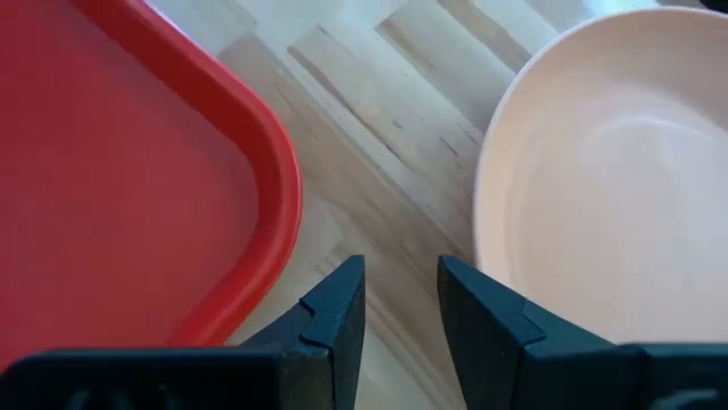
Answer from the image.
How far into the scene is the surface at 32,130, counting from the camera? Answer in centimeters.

17.7 centimeters.

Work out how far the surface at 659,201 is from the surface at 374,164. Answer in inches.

6.5 inches.

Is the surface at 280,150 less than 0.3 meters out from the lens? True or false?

True.

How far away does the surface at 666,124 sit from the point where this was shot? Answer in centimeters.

22.2 centimeters.

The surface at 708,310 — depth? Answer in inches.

7.8 inches.

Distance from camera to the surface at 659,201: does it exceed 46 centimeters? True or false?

False.

